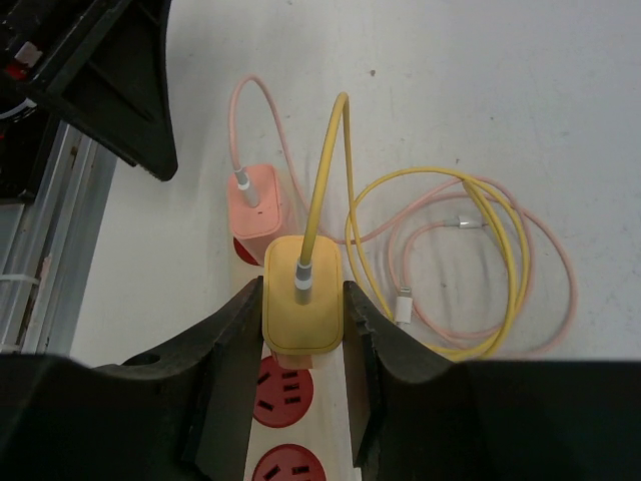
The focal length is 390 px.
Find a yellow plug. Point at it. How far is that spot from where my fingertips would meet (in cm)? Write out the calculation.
Where the fingertips would meet: pixel (304, 290), depth: about 14.9 cm
Yellow plug: pixel (296, 330), depth: about 13.1 cm
Forward = object depth - fingertip depth = 13.1 - 14.9 = -1.8 cm
Right of the fingertips: about -0.2 cm
Down from the fingertips: about 1.1 cm
Distance = sqrt(forward^2 + right^2 + down^2) = sqrt((-1.8)^2 + (-0.2)^2 + 1.1^2) = 2.1 cm
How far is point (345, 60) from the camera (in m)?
0.33
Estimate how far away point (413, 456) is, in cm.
5.5
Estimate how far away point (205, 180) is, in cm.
29.8
